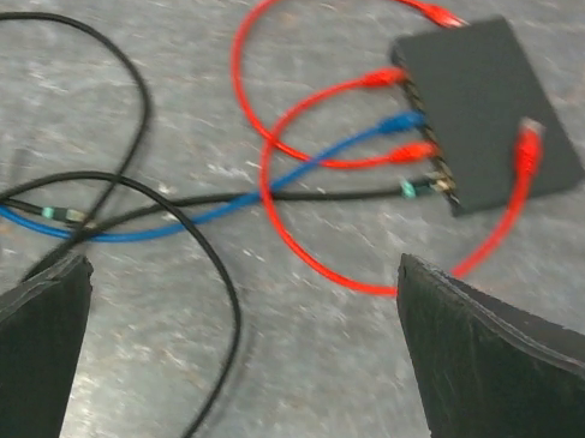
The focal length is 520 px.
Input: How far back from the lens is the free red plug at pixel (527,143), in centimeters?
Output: 39.7 cm
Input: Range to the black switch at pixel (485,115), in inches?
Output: 16.4 in
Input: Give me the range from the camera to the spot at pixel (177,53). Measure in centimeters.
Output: 45.2 cm
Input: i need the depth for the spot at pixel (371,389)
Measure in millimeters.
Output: 365 mm
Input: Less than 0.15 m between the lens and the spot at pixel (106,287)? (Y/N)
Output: N
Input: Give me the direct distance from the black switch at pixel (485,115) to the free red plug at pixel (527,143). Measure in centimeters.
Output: 3.9 cm
